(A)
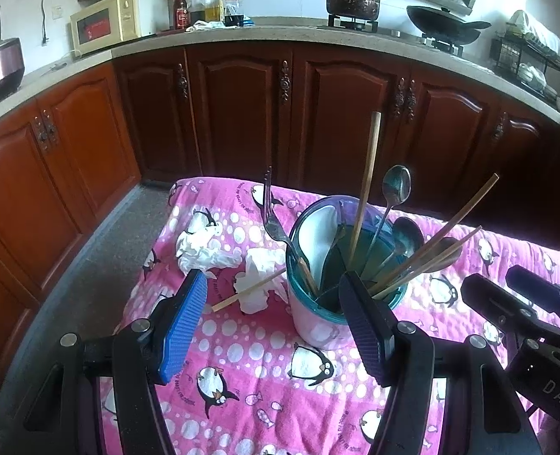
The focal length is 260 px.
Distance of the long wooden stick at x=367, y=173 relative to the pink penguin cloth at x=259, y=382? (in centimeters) 25 centimeters
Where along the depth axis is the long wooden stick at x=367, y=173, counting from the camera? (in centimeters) 24 centimeters
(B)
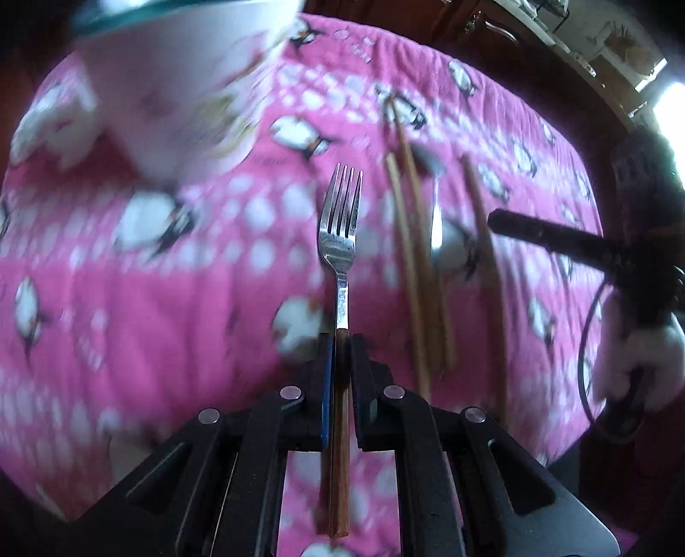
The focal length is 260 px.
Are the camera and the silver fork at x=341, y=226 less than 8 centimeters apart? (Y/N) N
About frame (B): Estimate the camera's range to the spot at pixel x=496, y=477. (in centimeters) 4 centimeters
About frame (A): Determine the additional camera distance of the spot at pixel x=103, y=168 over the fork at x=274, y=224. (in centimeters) 75 centimeters
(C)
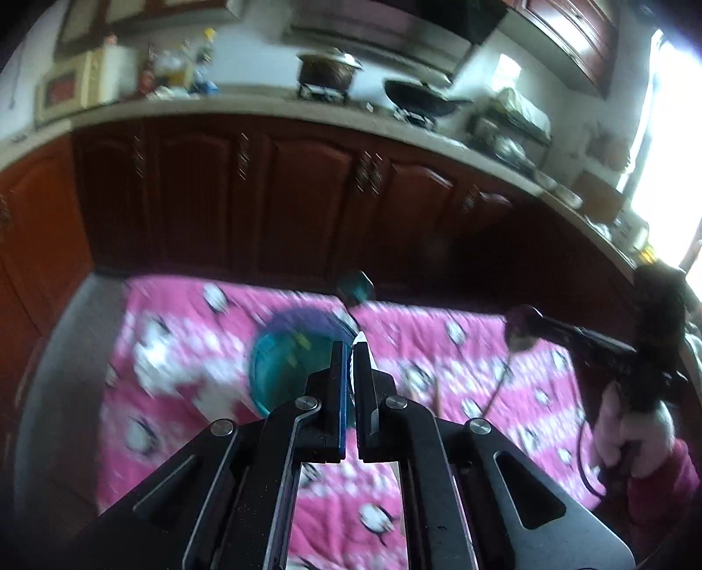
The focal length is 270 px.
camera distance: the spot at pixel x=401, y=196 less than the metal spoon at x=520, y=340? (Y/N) N
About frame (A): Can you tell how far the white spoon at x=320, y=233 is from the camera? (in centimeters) 26 centimeters
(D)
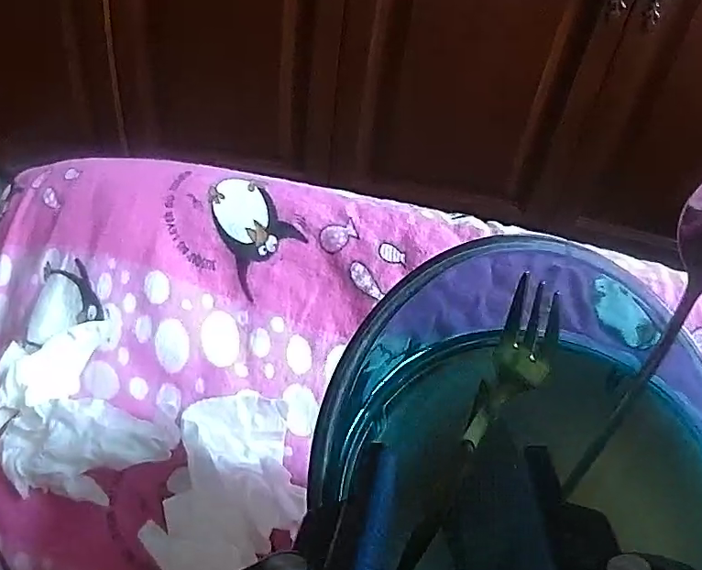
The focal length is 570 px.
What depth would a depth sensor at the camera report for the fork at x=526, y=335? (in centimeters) 14 centimeters
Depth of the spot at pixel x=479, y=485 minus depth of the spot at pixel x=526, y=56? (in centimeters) -63 centimeters
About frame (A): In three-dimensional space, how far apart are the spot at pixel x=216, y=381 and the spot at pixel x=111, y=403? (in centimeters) 14 centimeters
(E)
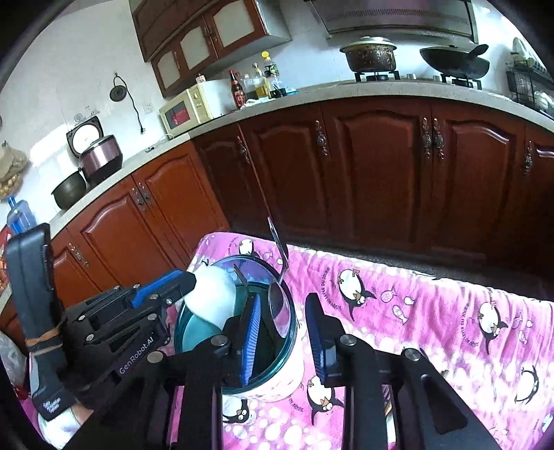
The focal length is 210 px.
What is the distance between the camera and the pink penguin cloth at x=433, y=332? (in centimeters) 19 centimeters
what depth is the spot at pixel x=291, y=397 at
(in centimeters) 21 centimeters
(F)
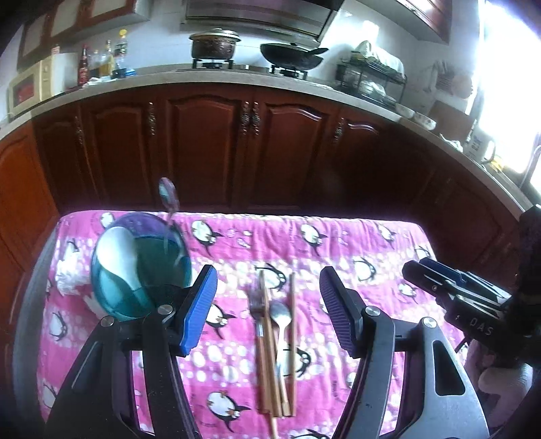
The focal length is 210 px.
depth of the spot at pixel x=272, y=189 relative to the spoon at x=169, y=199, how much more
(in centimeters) 87 centimeters
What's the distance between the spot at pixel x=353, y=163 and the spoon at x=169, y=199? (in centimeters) 106 centimeters
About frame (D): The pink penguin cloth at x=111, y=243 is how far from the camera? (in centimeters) 27 centimeters
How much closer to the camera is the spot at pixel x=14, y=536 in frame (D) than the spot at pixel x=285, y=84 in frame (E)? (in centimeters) 90 centimeters
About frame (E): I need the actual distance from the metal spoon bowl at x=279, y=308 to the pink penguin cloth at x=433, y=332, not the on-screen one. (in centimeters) 19 centimeters
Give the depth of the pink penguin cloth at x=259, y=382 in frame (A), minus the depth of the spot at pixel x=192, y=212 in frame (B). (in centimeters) 13 centimeters
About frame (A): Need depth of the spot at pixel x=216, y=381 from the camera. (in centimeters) 25 centimeters
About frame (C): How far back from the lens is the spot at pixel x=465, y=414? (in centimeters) 36 centimeters
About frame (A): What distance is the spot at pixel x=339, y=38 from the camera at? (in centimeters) 64 centimeters
